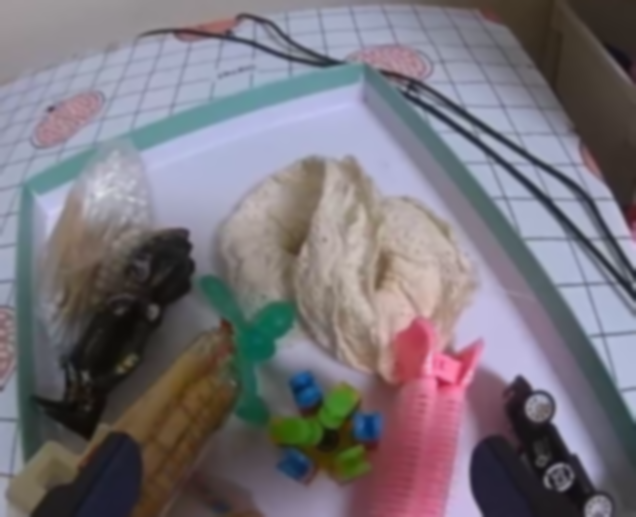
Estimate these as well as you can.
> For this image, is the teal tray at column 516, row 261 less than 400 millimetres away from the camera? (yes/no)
Yes
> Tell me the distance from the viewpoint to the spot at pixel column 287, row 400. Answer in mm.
The camera is 192 millimetres from the spot at pixel column 287, row 400.
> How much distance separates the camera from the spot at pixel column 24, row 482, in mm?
123 millimetres or so.
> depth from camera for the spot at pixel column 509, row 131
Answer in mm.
About 288 millimetres from the camera.
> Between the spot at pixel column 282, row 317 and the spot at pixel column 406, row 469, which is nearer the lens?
The spot at pixel column 406, row 469 sits closer.
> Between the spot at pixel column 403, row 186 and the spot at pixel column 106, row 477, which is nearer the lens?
That's the spot at pixel column 106, row 477.
